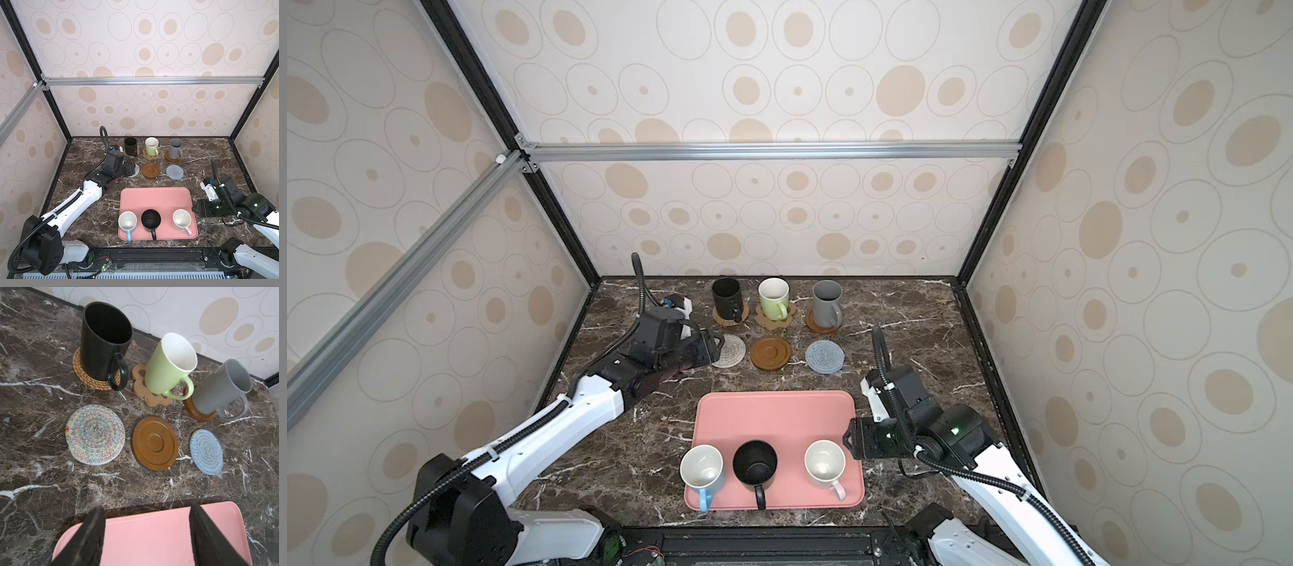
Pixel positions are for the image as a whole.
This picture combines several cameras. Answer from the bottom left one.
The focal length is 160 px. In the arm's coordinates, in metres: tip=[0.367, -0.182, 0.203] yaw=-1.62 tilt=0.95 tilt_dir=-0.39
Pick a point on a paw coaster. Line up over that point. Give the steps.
Paw coaster: at (153, 400)
Spot straight below the gripper: (95, 506)
Gap right in the image ~ 0.104 m
Gap up in the image ~ 0.206 m
Image right, in the arm's axes = (cos(yaw), sin(yaw)) = (cos(-1.62), sin(-1.62)) = (-0.049, -0.999)
Image up, in the arm's axes = (-sin(yaw), cos(yaw)) = (0.999, -0.049)
Move = gap right * image right + gap up * image up = 0.104 * (-0.049, -0.999) + 0.206 * (0.999, -0.049) = (0.201, -0.114) m
Target = tip + move = (0.367, -0.182) + (0.201, -0.114) = (0.568, -0.296) m
Length of the move = sqrt(0.201**2 + (-0.114)**2) = 0.231 m
Lined up already (within 0.02 m)? 0.231 >= 0.02, so no
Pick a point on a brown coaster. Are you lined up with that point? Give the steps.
Brown coaster: at (199, 413)
Spot straight below the gripper: (95, 506)
Gap right in the image ~ 0.238 m
Gap up in the image ~ 0.199 m
Image right, in the arm's axes = (cos(yaw), sin(yaw)) = (cos(-1.62), sin(-1.62)) = (-0.049, -0.999)
Image up, in the arm's axes = (-sin(yaw), cos(yaw)) = (0.999, -0.049)
Move = gap right * image right + gap up * image up = 0.238 * (-0.049, -0.999) + 0.199 * (0.999, -0.049) = (0.187, -0.248) m
Target = tip + move = (0.367, -0.182) + (0.187, -0.248) = (0.554, -0.430) m
Length of the move = sqrt(0.187**2 + (-0.248)**2) = 0.311 m
Lined up (within 0.02 m)? 0.311 >= 0.02, so no
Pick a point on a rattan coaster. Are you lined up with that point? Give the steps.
Rattan coaster: at (92, 380)
Spot straight below the gripper: (95, 506)
Gap right in the image ~ -0.032 m
Gap up in the image ~ 0.217 m
Image right, in the arm's axes = (cos(yaw), sin(yaw)) = (cos(-1.62), sin(-1.62)) = (-0.049, -0.999)
Image up, in the arm's axes = (-sin(yaw), cos(yaw)) = (0.999, -0.049)
Move = gap right * image right + gap up * image up = -0.032 * (-0.049, -0.999) + 0.217 * (0.999, -0.049) = (0.218, 0.021) m
Target = tip + move = (0.367, -0.182) + (0.218, 0.021) = (0.585, -0.161) m
Length of the move = sqrt(0.218**2 + 0.021**2) = 0.219 m
Lined up (within 0.02 m)? 0.219 >= 0.02, so no
